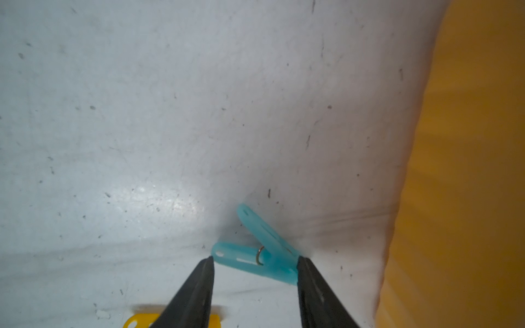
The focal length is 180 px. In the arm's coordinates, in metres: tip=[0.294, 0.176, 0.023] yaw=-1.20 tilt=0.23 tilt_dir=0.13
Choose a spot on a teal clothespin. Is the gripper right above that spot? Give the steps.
Teal clothespin: at (273, 244)
Spot straight below the gripper: (257, 257)
Error right in the picture ≈ 0.008 m
Error up in the picture ≈ 0.008 m
Picture right, in the arm's axes = (cos(yaw), sin(yaw)) = (cos(-1.20), sin(-1.20)) = (0.362, -0.932)
Picture up, in the arm's axes = (-sin(yaw), cos(yaw)) = (0.932, 0.362)
Move = error right × picture right + error up × picture up = 0.008 × (0.362, -0.932) + 0.008 × (0.932, 0.362) = (0.010, -0.005) m
Target = tip + move = (0.294, 0.176) + (0.010, -0.005) = (0.304, 0.171) m
Length of the move = √(0.010² + (-0.005)²) = 0.011 m
Lined up (within 0.02 m)? 0.011 < 0.02, so yes
